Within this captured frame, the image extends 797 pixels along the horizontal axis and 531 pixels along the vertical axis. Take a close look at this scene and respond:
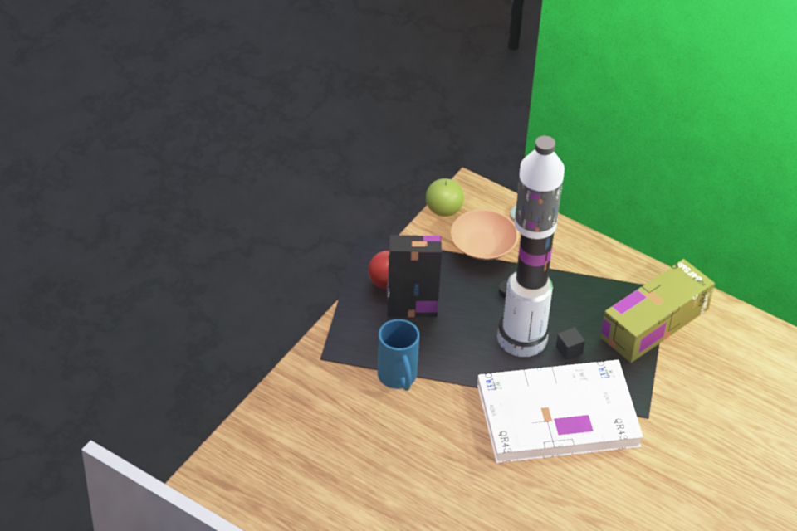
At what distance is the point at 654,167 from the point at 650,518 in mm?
873

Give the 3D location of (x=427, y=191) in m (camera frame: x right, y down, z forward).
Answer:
(0.053, -0.133, 3.326)

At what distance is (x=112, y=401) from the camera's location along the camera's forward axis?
150.89 inches

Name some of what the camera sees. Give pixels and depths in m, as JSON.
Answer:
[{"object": "book", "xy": [559, 411], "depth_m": 3.015}, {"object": "box", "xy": [413, 275], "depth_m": 3.102}]

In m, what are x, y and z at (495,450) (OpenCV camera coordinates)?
(0.156, 0.299, 2.986)

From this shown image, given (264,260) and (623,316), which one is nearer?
(623,316)

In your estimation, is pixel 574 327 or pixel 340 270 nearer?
pixel 574 327

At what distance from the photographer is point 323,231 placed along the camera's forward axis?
4185 mm

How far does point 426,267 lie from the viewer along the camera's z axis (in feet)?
10.129

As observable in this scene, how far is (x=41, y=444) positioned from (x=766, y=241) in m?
1.497

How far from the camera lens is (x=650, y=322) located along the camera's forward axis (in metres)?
3.096

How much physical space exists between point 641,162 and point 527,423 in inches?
30.41

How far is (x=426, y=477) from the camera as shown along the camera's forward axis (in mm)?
2951

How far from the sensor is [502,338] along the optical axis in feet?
10.222

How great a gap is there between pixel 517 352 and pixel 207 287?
3.723 ft

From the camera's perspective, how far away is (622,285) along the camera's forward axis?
10.645 feet

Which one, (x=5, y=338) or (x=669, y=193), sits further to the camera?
(x=5, y=338)

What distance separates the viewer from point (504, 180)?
431.8 centimetres
